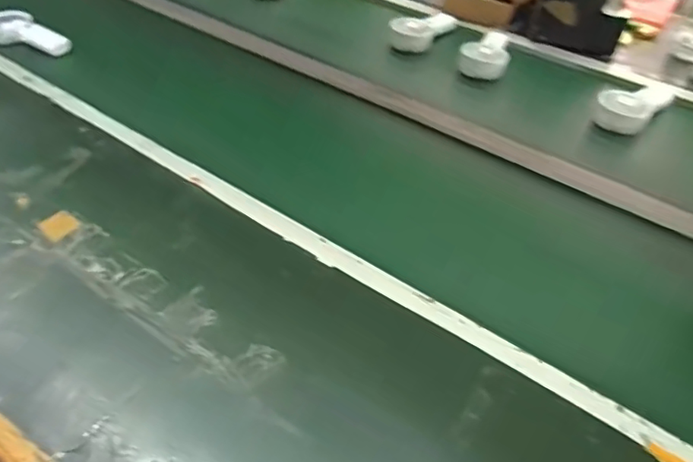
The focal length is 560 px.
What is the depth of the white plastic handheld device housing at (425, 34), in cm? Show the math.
Opposite edges: (388, 34), (456, 27)
Actual size ≈ 14.4 cm
Apparent size = √((456 - 388)² + (34 - 27)²) = 68 px
Distance from the camera = focal length · actual size / apparent size = 560 · 14.4 / 68 = 118.6 cm
